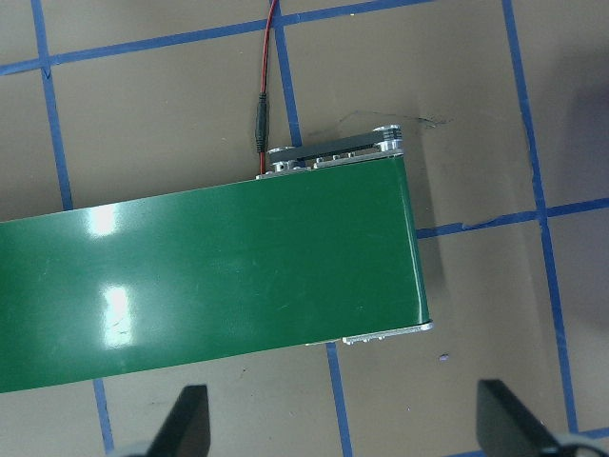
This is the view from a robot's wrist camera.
Prompt: Would the surface at (587, 372) be more than 19 cm from the camera in this shot? (Y/N)
Response: Y

Prompt: Q: distance between the surface at (301, 14) and the surface at (492, 128)?
Response: around 23.0 cm

Prompt: Is the surface at (177, 272) nearer the camera than the surface at (462, 44) is? (Y/N)
Response: Y

